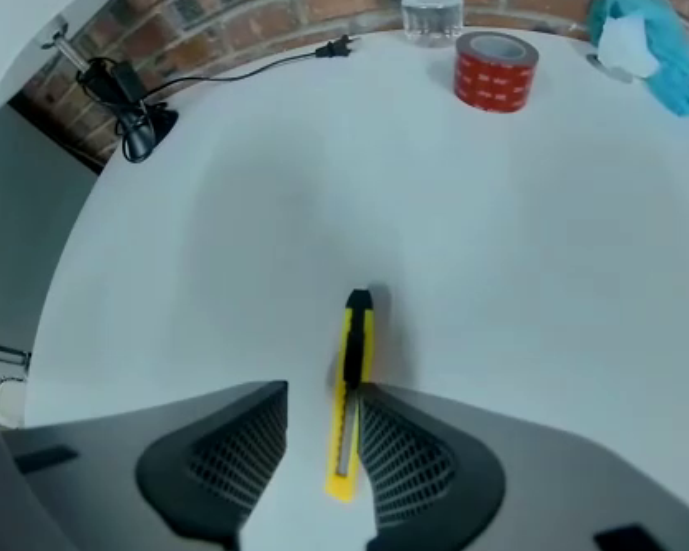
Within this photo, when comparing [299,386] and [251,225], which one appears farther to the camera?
[251,225]

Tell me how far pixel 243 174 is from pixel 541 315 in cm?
23.4

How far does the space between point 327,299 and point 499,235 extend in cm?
10.7

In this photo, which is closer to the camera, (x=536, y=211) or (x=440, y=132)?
(x=536, y=211)

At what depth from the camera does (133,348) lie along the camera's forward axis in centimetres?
16.9

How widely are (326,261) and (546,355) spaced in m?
0.132

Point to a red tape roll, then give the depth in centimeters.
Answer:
(496, 73), 12.5 centimeters

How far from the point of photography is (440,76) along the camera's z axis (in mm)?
182

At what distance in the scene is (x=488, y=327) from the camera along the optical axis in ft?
0.391

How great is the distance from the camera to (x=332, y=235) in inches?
6.22

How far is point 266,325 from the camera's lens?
14.9cm

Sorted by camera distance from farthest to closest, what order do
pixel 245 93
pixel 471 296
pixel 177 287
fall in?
pixel 245 93 > pixel 177 287 > pixel 471 296

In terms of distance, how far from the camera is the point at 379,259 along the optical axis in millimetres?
145

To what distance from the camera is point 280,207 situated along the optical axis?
175 millimetres

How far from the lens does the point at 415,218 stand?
0.148 metres

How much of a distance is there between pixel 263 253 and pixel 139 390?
0.511 feet

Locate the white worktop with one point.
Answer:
[595,263]

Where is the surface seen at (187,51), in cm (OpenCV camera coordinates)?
(-23.5, -34.3, 25.4)

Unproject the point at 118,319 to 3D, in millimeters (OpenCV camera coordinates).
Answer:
(-213, 45, 183)
